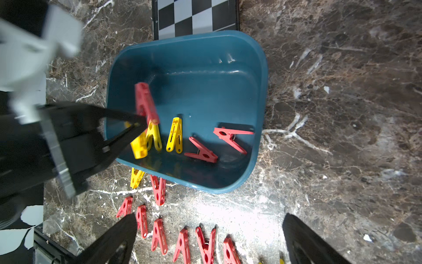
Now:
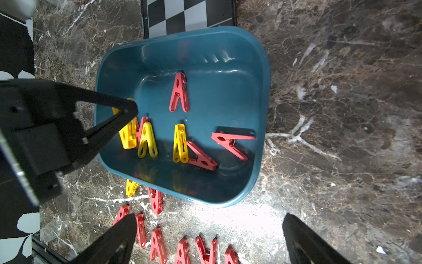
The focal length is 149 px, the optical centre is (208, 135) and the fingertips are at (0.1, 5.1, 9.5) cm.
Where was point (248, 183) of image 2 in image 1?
[245, 172]
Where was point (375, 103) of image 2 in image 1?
[363, 103]
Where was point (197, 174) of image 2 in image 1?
[198, 166]
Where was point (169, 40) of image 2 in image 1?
[177, 41]
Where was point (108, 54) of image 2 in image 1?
[119, 54]
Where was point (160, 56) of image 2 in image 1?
[168, 57]
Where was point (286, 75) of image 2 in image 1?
[283, 76]
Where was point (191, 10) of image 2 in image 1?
[198, 16]
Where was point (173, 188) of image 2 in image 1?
[176, 177]
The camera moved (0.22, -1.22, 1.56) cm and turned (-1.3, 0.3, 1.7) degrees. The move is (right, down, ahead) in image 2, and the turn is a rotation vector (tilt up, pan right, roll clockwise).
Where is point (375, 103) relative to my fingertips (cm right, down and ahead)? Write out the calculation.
Match in image 1: (363, 103)
Lens distortion: small
Without the rotation = (363, 103) rotated by (1.3, -0.3, -1.7) degrees = (361, 95)
Shift in x = 361 − 375 = -14 px
Pixels from centre = 361 − 208 = 153 px
Depth = (focal length × move right − pixels from centre × move ahead) / shift = (149 × 0.22 − 153 × 1.56) / (-14) = (32.78 − 238.68) / (-14) = -205.9 / (-14) = 14.7 cm
Right of the camera ≈ 16.6 cm
Down from the camera ≈ -2.9 cm
From the fingertips = (right, down, depth) − fingertips = (16.6, -2.9, 14.7) − (0.1, 5.1, 9.5) = (16.5, -8.0, 5.2) cm
Between the fingers? no
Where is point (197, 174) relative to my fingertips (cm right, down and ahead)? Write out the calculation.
Match in image 1: (198, 166)
Lens distortion: small
Without the rotation = (198, 166) rotated by (1.3, -0.3, -1.7) degrees = (198, 163)
Shift in y = 163 − 174 = -11 px
Pixels from centre = 163 − 135 = 28 px
Depth = (focal length × move down − pixels from centre × move ahead) / shift = (149 × (-1.22) − 28 × 1.56) / (-11) = (-181.78 − 43.68) / (-11) = -225.46 / (-11) = 20.5 cm
Right of the camera ≈ -1.6 cm
Down from the camera ≈ 5.0 cm
From the fingertips = (right, down, depth) − fingertips = (-1.6, 5.0, 20.5) − (0.1, 5.1, 9.5) = (-1.7, -0.1, 11.0) cm
Between the fingers? no
